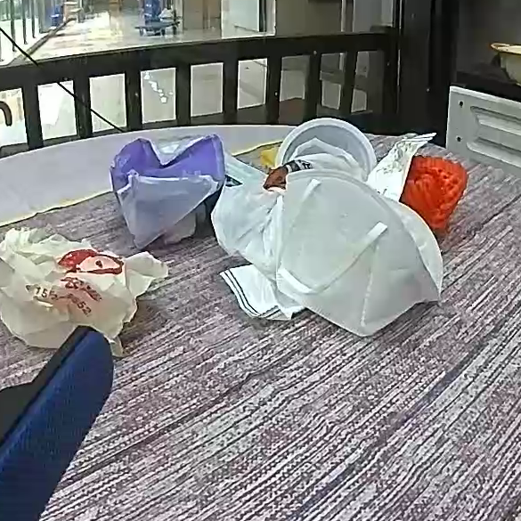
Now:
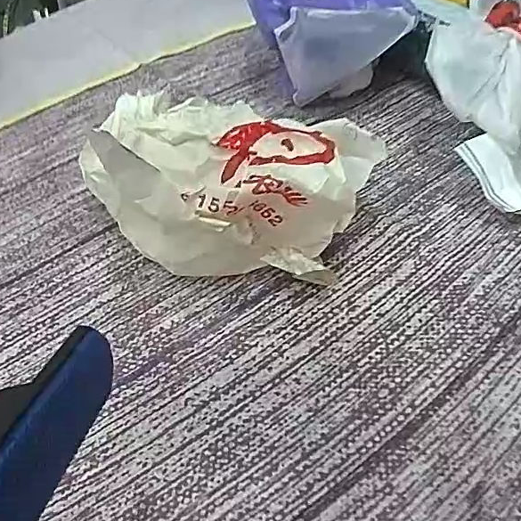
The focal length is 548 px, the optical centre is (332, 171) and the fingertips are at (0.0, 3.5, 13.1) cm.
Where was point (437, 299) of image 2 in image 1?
[191, 370]
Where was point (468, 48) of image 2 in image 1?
[239, 205]
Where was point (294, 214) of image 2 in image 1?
[96, 306]
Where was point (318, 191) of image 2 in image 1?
[106, 290]
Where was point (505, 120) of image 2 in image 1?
[266, 255]
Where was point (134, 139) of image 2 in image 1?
[9, 256]
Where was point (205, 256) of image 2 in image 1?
[44, 330]
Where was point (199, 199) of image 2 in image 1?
[36, 289]
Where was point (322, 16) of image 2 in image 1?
[150, 182]
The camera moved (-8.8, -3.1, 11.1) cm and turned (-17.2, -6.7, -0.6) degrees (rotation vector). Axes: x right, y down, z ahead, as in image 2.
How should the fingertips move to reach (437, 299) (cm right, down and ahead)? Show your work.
In image 1: (191, 370)
Lens distortion: too large to triangulate
Depth ≈ 21.3 cm
Right of the camera ≈ 4.2 cm
Down from the camera ≈ 5.1 cm
Offset = (right, down, depth) − fingertips = (4.2, 5.1, 21.3) − (0.0, 3.5, 13.1) = (4.2, 1.6, 8.2) cm
Between the fingers? no
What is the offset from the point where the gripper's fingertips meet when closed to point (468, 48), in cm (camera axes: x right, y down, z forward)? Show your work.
In image 1: (239, 205)
Lens distortion: small
Corrected for the turn = (239, 205) rotated by (17.2, 6.7, 0.6) degrees = (303, 38)
Shift in x = 303 − 468 = -165 px
Pixels from centre = 303 − 332 = -29 px
Depth = (focal length × move right − pixels from centre × move ahead) ÷ shift = (548 × (-8.8) − (-29) × 11.1) ÷ (-165) = (-4822.4 − (-321.9)) ÷ (-165) = -4500.5 ÷ (-165) = 27.3 cm
Right of the camera ≈ 7.0 cm
Down from the camera ≈ -6.4 cm
Offset = (right, down, depth) − fingertips = (7.0, -6.4, 27.3) − (0.0, 3.5, 13.1) = (7.0, -9.9, 14.2) cm
Between the fingers? no
